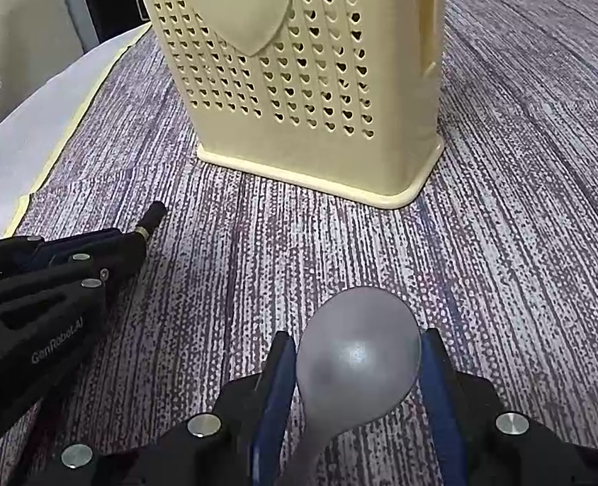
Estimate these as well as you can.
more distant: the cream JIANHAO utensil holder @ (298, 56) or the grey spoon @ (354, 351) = The cream JIANHAO utensil holder.
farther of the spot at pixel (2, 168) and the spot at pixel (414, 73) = The spot at pixel (2, 168).
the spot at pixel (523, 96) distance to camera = 0.23 metres.
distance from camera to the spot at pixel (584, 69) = 0.25 metres.
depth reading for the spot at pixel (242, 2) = 0.15 metres.
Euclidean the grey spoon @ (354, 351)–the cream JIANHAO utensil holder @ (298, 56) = 0.11 metres.
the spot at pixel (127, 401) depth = 0.15 metres.
